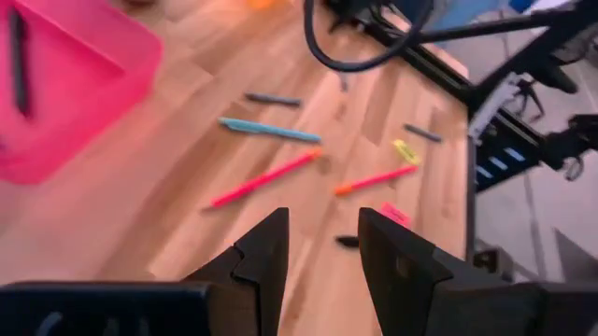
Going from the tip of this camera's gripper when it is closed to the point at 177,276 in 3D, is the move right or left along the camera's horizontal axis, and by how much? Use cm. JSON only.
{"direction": "left", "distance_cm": 12.3}

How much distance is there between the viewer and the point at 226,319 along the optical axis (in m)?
0.038

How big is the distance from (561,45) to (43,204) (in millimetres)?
804

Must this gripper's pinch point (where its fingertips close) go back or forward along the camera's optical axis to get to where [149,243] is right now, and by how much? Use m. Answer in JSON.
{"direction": "forward", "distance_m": 0.169}

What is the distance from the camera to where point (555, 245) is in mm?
2171

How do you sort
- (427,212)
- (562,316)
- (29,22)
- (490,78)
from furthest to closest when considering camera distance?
(490,78) > (427,212) > (29,22) > (562,316)

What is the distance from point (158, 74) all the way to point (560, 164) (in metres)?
0.878

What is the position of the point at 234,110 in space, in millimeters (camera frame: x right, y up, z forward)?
(-89, 80, 400)

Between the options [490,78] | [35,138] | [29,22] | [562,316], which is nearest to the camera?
[562,316]

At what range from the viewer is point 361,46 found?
0.631m

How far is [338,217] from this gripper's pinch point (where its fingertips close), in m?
0.282

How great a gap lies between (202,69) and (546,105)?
3705mm

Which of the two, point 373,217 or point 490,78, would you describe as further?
point 490,78

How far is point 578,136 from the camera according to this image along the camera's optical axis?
0.671m

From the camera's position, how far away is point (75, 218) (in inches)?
10.36

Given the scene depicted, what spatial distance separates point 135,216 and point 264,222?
24.4cm

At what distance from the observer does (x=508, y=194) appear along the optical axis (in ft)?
7.352

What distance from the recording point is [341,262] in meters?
0.356

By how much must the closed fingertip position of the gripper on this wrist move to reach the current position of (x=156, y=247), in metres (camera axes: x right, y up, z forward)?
(-0.144, -0.053, 0.170)

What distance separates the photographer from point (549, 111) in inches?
116.42

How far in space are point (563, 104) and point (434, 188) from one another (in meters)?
3.799

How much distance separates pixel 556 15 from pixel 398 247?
2.261ft

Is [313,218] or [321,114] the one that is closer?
[313,218]

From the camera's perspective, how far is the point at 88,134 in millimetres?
303

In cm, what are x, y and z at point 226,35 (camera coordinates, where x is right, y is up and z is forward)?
(-11.5, 20.9, 46.7)

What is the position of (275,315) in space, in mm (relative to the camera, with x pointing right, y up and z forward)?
(-7, -38, 79)

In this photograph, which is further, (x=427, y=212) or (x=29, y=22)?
(x=427, y=212)
